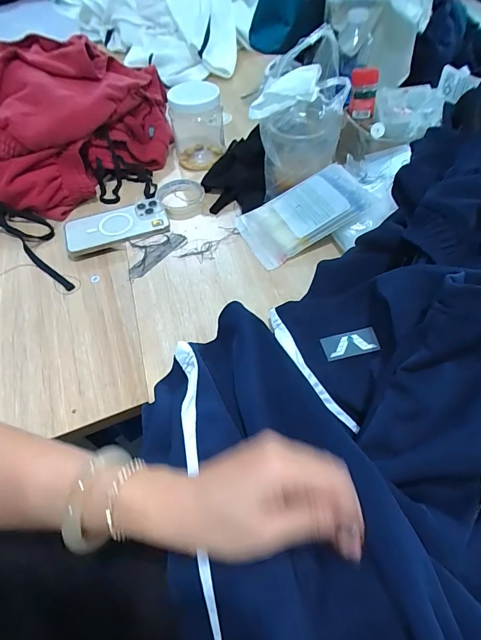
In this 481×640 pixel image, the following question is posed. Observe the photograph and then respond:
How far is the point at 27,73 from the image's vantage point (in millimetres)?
588

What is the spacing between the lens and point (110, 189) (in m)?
0.685

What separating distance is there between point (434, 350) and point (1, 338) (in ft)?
1.681

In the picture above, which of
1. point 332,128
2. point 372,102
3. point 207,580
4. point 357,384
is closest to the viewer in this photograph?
point 207,580

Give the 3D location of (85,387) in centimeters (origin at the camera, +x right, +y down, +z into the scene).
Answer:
(-19.1, 8.4, 45.7)

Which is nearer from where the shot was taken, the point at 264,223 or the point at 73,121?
the point at 264,223

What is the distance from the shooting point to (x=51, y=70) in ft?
2.081

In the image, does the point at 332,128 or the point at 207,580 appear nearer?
the point at 207,580

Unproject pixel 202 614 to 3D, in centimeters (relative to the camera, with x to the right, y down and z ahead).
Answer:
(-2.9, 22.4, 28.1)

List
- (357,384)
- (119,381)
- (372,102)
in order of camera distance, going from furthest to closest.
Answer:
(372,102), (119,381), (357,384)

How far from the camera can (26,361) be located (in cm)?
47.3

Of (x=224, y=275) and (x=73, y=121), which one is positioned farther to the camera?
(x=73, y=121)

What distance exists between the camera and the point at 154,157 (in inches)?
28.68

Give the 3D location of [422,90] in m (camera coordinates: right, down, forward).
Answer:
(0.293, -0.370, 0.595)

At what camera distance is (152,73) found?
689 millimetres

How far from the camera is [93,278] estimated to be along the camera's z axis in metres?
0.557

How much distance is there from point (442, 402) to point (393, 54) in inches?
27.12

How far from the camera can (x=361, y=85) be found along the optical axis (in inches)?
23.06

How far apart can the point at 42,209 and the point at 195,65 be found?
1.957 feet

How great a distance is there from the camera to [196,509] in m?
0.238

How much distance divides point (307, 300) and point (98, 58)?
1.967 ft

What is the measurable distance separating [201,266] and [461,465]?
365 millimetres

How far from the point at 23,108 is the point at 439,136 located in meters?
0.607
